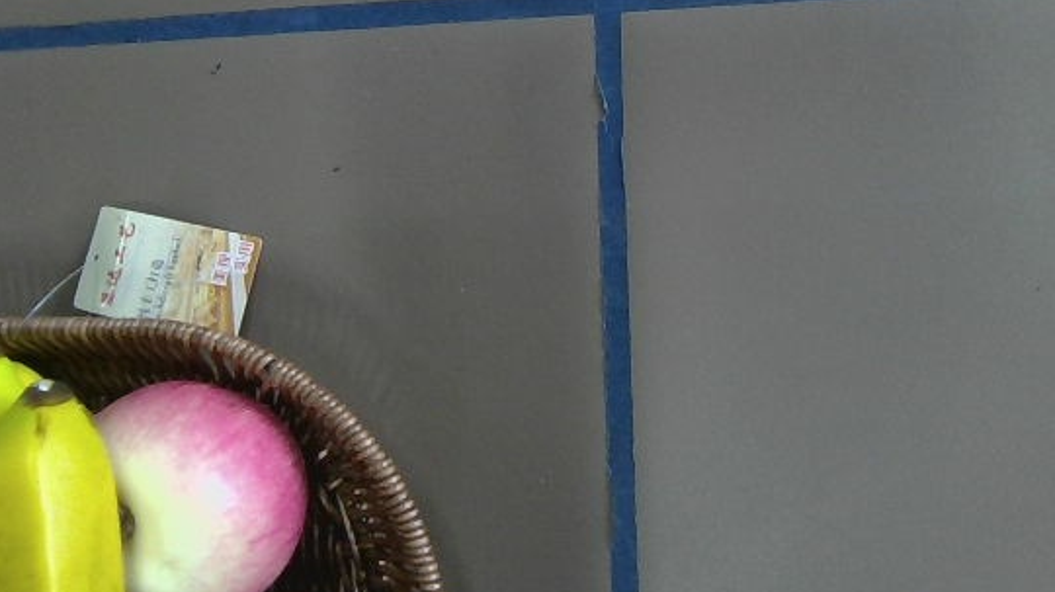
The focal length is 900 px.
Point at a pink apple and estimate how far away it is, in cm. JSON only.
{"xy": [186, 497], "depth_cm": 28.2}
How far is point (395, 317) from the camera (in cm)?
35.3
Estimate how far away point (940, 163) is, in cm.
32.5
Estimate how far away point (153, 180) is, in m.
0.368
